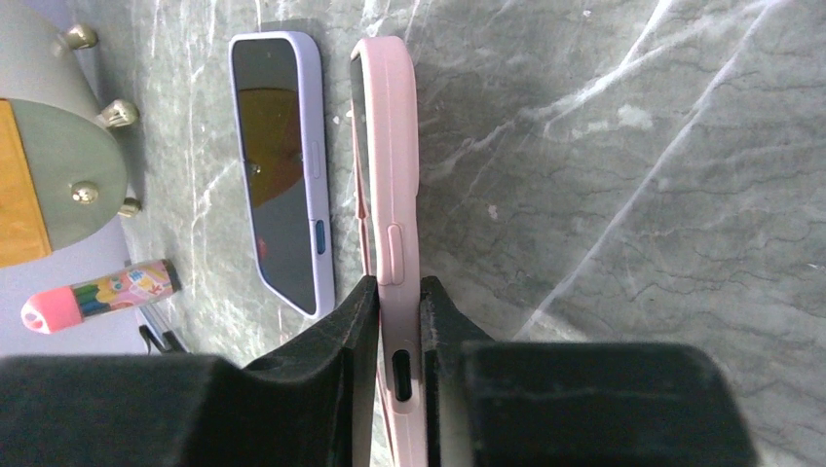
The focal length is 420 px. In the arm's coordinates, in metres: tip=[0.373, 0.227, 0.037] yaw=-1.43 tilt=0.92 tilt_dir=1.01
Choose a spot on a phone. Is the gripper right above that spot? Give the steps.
Phone: at (274, 57)
Spot straight below the gripper: (455, 262)
Gap right in the image ≈ -0.102 m
Gap up in the image ≈ 0.079 m
Image right, in the arm's axes = (cos(yaw), sin(yaw)) = (cos(-1.43), sin(-1.43)) = (0.140, -0.990)
Image up, in the arm's axes = (-sin(yaw), cos(yaw)) = (0.990, 0.140)
Move = gap right × image right + gap up × image up = -0.102 × (0.140, -0.990) + 0.079 × (0.990, 0.140) = (0.064, 0.112) m
New position = tip + move = (0.373, 0.227) + (0.064, 0.112) = (0.437, 0.339) m
Distance to move = √(0.064² + 0.112²) = 0.129 m
Lined up (within 0.02 m)? 0.129 ≥ 0.02, so no
